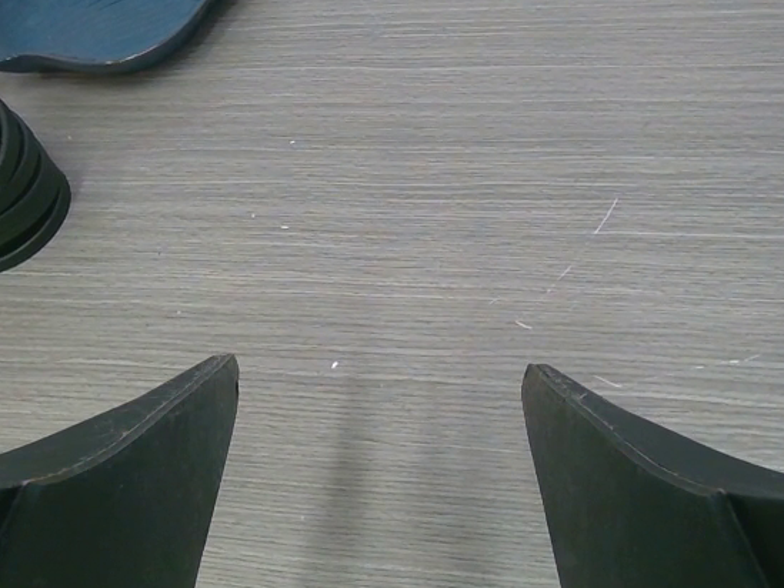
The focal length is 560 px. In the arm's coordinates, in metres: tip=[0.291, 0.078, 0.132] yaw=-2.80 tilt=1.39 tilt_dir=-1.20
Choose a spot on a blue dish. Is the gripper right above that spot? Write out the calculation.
Blue dish: pixel (50, 19)
Spot straight below the gripper: (411, 477)
Offset right in the picture ≈ -0.256 m
Offset up in the picture ≈ 0.324 m
Picture right, in the arm's axes = (cos(yaw), sin(yaw)) = (cos(-2.80), sin(-2.80)) = (-0.942, -0.335)
Picture up, in the arm's axes = (-sin(yaw), cos(yaw)) = (0.335, -0.942)
Move = offset right * picture right + offset up * picture up = -0.256 * (-0.942, -0.335) + 0.324 * (0.335, -0.942) = (0.350, -0.219) m
Goal = tip + move = (0.291, 0.078) + (0.350, -0.219) = (0.641, -0.141) m
Distance to move = sqrt(0.350^2 + (-0.219)^2) = 0.413 m
Lined up (within 0.02 m)? 0.413 >= 0.02, so no
